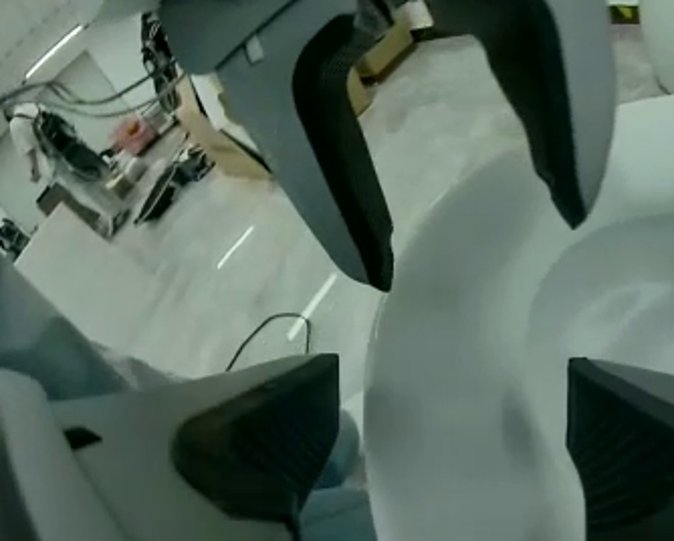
From the lens, the surface at (642,75) is about 0.496 m away.
Between the surface at (214,39) and the surface at (444,120), the one closer to the camera is the surface at (214,39).
The distance from the camera to the surface at (212,103) is 1.051 m.
The z-distance from the camera to the surface at (519,53) is 0.075 m.
Between the surface at (553,146) and the surface at (424,140), the one that comes first in depth is the surface at (553,146).
As the crow flies, the surface at (214,39) to the surface at (553,146) is 0.123 m.
A straight line from the surface at (444,120) to the surface at (642,75) would be 0.747 m long.
